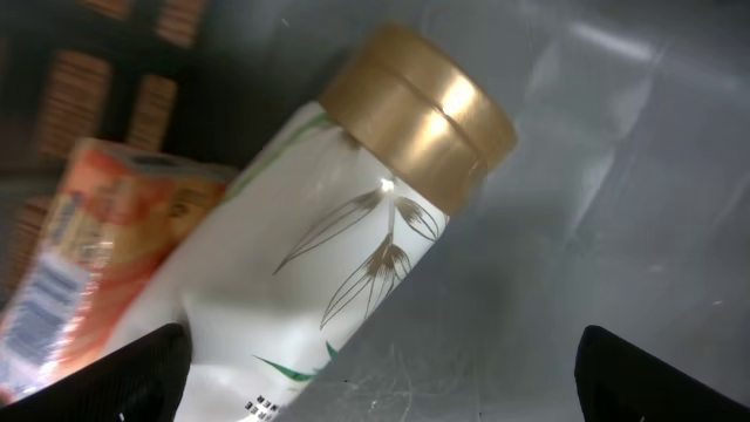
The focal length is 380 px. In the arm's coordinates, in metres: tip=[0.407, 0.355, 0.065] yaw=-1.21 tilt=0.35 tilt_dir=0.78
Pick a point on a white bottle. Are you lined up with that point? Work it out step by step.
White bottle: at (316, 258)
Where the gripper would land: (391, 288)
Gap right in the image: about -0.011 m
Gap up in the image: about 0.024 m
Image right, in the arm's axes = (cos(yaw), sin(yaw)) = (cos(-1.21), sin(-1.21)) = (0.353, -0.936)
Image up, in the arm's axes = (-sin(yaw), cos(yaw)) = (0.936, 0.353)
Move = gap right * image right + gap up * image up = -0.011 * (0.353, -0.936) + 0.024 * (0.936, 0.353) = (0.019, 0.019) m
New position = tip + move = (0.407, 0.355) + (0.019, 0.019) = (0.426, 0.374) m
Distance to move = sqrt(0.019^2 + 0.019^2) = 0.027 m
Lined up (within 0.02 m)? 0.027 >= 0.02, so no
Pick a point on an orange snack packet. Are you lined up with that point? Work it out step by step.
Orange snack packet: at (88, 258)
Where the gripper would land: (391, 288)
Gap right in the image: about -0.066 m
Gap up in the image: about 0.023 m
Image right, in the arm's axes = (cos(yaw), sin(yaw)) = (cos(-1.21), sin(-1.21)) = (0.353, -0.936)
Image up, in the arm's axes = (-sin(yaw), cos(yaw)) = (0.936, 0.353)
Move = gap right * image right + gap up * image up = -0.066 * (0.353, -0.936) + 0.023 * (0.936, 0.353) = (-0.002, 0.070) m
New position = tip + move = (0.407, 0.355) + (-0.002, 0.070) = (0.405, 0.425) m
Distance to move = sqrt((-0.002)^2 + 0.070^2) = 0.070 m
Lined up (within 0.02 m)? 0.070 >= 0.02, so no
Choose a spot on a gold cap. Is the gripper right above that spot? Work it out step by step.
Gold cap: at (422, 107)
Where the gripper would land: (391, 288)
Gap right in the image: about 0.011 m
Gap up in the image: about 0.058 m
Image right, in the arm's axes = (cos(yaw), sin(yaw)) = (cos(-1.21), sin(-1.21)) = (0.353, -0.936)
Image up, in the arm's axes = (-sin(yaw), cos(yaw)) = (0.936, 0.353)
Move = gap right * image right + gap up * image up = 0.011 * (0.353, -0.936) + 0.058 * (0.936, 0.353) = (0.058, 0.010) m
New position = tip + move = (0.407, 0.355) + (0.058, 0.010) = (0.465, 0.365) m
Distance to move = sqrt(0.058^2 + 0.010^2) = 0.059 m
Lined up (within 0.02 m)? 0.059 >= 0.02, so no
